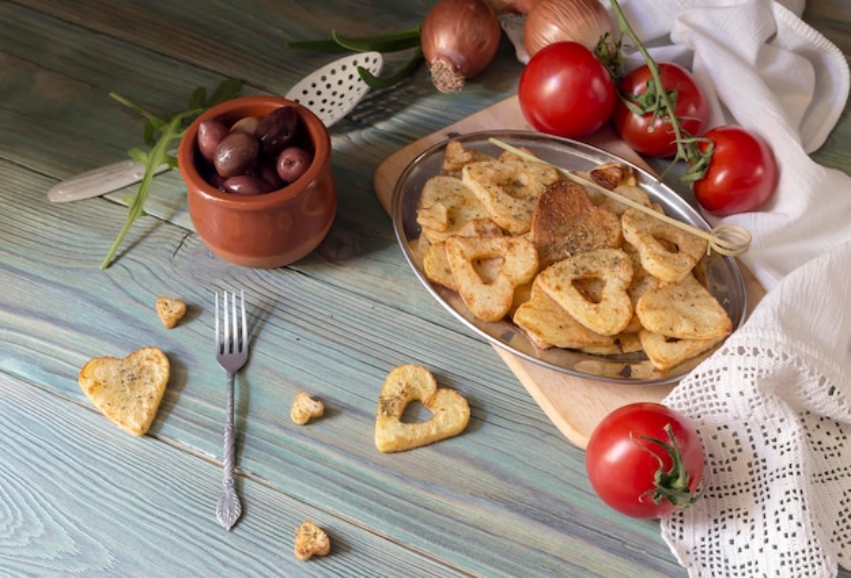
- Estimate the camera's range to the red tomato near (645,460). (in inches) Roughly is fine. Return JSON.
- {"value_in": 28}
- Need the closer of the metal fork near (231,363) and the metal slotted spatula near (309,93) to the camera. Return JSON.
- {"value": "metal fork"}
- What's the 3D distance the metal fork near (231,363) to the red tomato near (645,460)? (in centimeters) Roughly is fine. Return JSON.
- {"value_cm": 25}
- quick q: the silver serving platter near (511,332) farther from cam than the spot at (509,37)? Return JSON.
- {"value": false}
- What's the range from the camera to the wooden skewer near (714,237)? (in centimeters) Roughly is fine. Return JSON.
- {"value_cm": 82}
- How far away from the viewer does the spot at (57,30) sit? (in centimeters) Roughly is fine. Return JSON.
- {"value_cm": 100}
